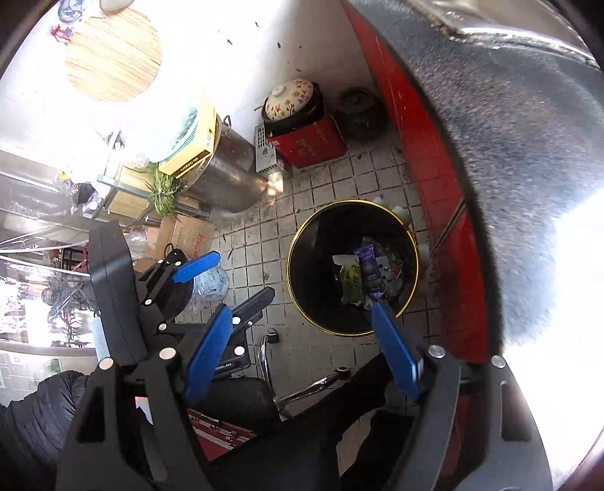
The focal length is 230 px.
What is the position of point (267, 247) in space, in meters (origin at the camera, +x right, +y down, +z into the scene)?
(-0.171, 0.002, 1.093)

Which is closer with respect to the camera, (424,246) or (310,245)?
(424,246)

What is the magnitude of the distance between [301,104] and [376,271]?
64.0 centimetres

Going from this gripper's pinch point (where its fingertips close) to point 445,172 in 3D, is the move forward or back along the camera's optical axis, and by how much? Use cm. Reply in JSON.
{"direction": "forward", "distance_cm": 14.0}

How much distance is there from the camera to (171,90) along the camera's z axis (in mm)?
712

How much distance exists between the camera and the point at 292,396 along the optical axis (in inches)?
31.01

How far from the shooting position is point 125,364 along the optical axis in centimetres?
10.2

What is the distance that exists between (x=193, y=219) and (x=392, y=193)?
0.992 meters

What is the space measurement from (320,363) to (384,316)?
0.902 meters

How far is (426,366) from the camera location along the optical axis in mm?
70

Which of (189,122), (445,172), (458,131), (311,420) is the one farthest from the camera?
(189,122)

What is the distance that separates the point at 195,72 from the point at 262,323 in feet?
3.803

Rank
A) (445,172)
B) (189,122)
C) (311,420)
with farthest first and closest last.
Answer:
(189,122) → (311,420) → (445,172)

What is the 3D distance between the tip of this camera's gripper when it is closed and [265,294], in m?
0.074

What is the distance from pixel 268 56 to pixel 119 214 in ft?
3.743

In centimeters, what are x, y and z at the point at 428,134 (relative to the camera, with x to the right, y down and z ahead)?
(19.3, -17.5, 29.0)

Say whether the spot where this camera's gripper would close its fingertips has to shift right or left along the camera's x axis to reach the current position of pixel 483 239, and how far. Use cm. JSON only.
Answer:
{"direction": "right", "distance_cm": 9.5}

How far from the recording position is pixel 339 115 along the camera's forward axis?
836 mm

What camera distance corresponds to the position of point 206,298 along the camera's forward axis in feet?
3.441

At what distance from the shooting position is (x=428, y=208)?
55.0 centimetres

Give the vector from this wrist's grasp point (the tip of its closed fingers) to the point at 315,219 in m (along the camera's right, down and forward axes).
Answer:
(0.020, -0.090, 0.312)

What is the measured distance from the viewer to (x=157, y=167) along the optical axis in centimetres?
82.4

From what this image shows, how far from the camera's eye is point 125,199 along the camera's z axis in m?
0.915

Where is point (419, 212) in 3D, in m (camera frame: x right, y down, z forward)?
(0.447, -0.135, 0.810)

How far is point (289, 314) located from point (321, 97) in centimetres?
91.3

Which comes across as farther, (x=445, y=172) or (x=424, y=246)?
(x=424, y=246)
